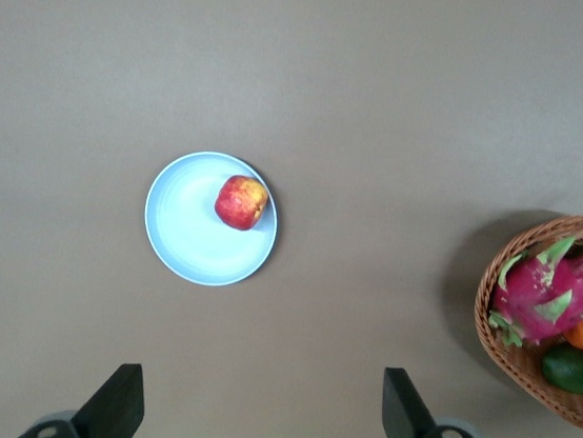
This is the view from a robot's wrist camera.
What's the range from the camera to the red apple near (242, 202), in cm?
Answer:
53.5 centimeters.
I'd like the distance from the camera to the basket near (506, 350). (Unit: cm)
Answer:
55.2 centimeters.
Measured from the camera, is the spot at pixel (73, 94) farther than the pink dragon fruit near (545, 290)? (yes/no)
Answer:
Yes.
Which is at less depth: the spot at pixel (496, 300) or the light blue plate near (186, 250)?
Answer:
The spot at pixel (496, 300).
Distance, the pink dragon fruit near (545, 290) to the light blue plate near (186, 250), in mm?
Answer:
484 millimeters.
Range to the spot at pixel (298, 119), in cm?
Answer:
58.5 centimeters.
